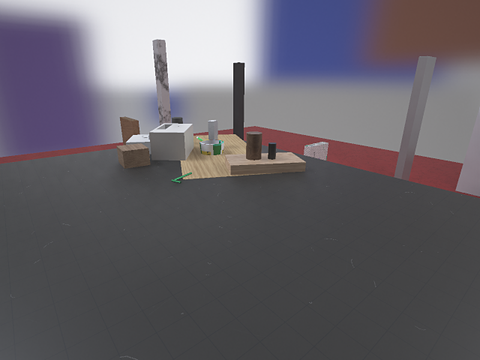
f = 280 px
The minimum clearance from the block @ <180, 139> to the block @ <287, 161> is 10.5 centimeters.
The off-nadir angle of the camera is 70 degrees.
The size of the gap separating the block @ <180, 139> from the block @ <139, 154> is 1.5 centimeters.
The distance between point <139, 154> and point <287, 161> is 34.7 centimeters.
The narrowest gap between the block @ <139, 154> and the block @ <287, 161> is 18.1 centimeters.
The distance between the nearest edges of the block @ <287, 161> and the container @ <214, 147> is 8.3 centimeters.
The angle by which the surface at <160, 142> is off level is 90 degrees.
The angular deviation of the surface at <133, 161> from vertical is 0 degrees.
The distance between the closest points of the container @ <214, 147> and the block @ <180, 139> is 2.7 centimeters.
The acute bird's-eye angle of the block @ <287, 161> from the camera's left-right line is 11 degrees.
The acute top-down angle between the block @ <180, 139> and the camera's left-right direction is 89 degrees.
